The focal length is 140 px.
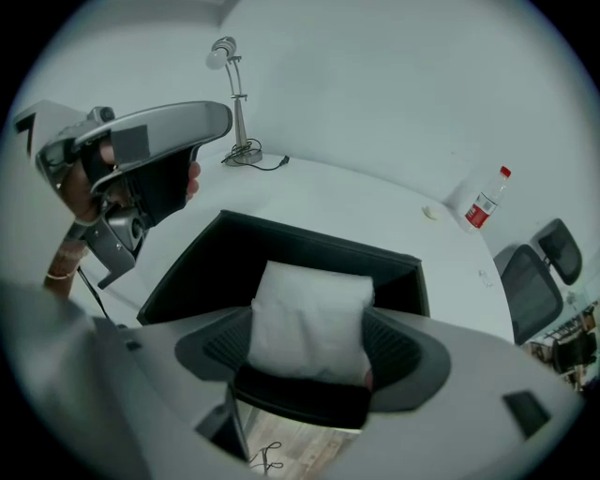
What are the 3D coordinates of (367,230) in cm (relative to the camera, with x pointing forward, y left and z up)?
(27.1, -13.0, 1.7)

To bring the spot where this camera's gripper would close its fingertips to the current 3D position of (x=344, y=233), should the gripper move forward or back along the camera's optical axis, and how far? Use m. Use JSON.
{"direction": "forward", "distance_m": 0.156}

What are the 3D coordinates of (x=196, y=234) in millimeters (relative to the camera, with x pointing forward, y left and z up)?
(239, 209, 7)

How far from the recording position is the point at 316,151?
1.648ft

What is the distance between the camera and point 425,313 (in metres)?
0.075

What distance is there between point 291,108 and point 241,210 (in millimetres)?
459

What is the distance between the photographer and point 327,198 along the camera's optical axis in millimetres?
340

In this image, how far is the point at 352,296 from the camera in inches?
3.41

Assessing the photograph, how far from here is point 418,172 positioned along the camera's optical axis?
378mm

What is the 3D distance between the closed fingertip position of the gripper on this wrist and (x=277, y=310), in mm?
22

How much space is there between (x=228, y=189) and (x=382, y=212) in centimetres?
40.6

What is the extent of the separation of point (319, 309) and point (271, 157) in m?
0.618

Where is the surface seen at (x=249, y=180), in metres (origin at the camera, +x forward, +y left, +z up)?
(0.389, 0.158, 0.173)

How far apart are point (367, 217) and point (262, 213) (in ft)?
0.752

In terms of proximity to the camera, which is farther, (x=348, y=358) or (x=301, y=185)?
(x=301, y=185)

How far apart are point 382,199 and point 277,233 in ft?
1.161

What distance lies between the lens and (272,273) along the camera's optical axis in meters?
0.100

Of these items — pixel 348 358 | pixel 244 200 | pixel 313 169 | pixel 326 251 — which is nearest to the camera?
pixel 348 358

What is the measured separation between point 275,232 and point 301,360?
0.102 meters

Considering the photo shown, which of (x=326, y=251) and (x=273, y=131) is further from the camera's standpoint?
(x=273, y=131)

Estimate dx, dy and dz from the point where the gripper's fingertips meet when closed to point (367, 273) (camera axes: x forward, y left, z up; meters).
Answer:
(0.018, -0.068, 0.020)

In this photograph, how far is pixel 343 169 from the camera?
1.575 ft

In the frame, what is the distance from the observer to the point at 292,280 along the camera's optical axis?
9.6 cm

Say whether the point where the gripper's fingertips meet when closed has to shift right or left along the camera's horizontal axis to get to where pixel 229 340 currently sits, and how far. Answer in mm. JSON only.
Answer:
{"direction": "left", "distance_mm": 32}

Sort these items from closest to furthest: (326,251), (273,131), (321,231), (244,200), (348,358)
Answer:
1. (348,358)
2. (326,251)
3. (321,231)
4. (244,200)
5. (273,131)

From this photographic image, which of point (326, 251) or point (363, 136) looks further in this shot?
point (363, 136)

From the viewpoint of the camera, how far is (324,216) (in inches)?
11.57
